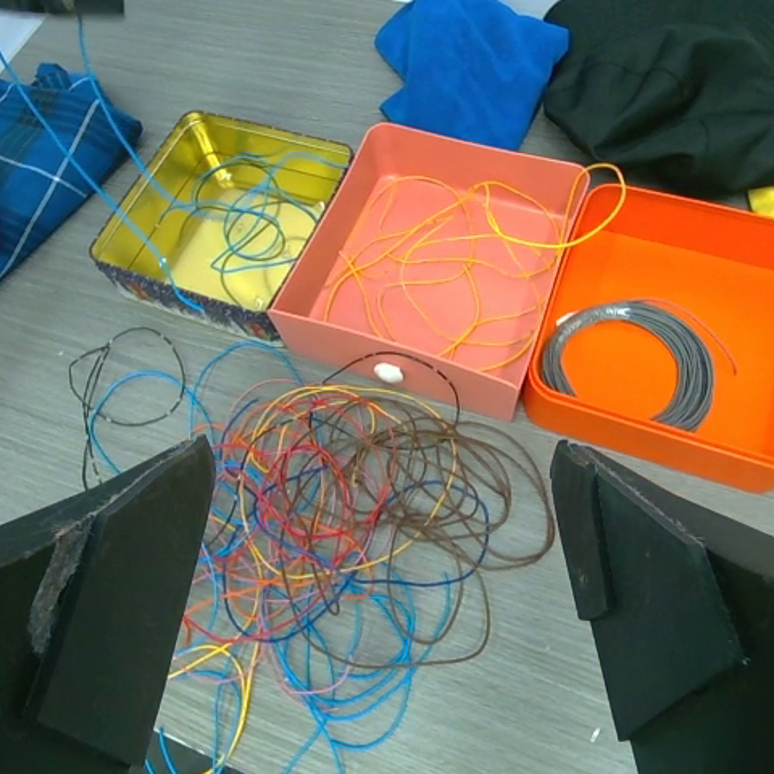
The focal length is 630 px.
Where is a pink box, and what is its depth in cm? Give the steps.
Position in the image: (394, 278)
Edge pixels: (321, 222), (549, 296)
Size in the image = √((549 - 321)² + (296 - 222)²) = 240 px
Real size ≈ 18.9 cm
Depth = focal length × real size / size in the image = 630 × 18.9 / 240 = 49.6 cm
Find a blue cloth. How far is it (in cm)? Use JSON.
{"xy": [473, 60], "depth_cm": 56.1}
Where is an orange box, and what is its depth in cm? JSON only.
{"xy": [763, 281], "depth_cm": 48.4}
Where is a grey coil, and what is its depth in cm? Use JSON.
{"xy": [687, 410], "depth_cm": 44.1}
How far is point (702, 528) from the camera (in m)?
0.092
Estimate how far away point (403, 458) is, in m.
0.455
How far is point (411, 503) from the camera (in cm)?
44.1
